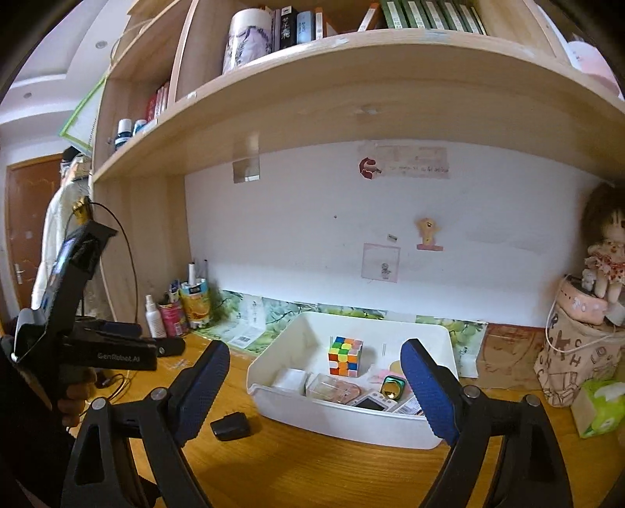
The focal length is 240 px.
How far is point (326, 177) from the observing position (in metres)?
0.448

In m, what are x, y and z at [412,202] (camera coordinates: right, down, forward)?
(0.173, -0.133, 0.398)

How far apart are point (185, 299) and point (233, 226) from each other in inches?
9.34

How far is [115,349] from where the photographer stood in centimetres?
12.1

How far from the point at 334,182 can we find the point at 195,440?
51.9 centimetres

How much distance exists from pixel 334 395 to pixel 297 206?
1.219ft

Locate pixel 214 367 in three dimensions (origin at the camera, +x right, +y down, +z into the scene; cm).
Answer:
(-4.3, 3.8, 9.0)

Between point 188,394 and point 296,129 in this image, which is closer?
point 188,394

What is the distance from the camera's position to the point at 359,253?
0.466m

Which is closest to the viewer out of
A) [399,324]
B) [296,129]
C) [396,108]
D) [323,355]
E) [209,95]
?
[209,95]

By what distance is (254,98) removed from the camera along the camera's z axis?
0.194 m

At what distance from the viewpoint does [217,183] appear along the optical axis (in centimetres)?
55.8

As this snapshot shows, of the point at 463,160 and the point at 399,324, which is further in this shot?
the point at 399,324

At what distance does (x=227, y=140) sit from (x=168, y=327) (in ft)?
1.621

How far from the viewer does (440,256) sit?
1.322 ft

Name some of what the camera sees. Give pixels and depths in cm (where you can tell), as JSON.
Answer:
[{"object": "bookshelf", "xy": [352, 90], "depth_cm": 18.7}, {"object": "white bin", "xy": [340, 418], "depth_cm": 27.6}, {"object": "patterned bag", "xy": [574, 360]}, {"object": "colourful puzzle cube", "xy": [346, 356], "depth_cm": 41.9}, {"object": "tissue pack", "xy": [602, 406]}, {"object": "doll", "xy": [606, 250]}]

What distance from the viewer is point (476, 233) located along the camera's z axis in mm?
362

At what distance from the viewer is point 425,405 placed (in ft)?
0.262
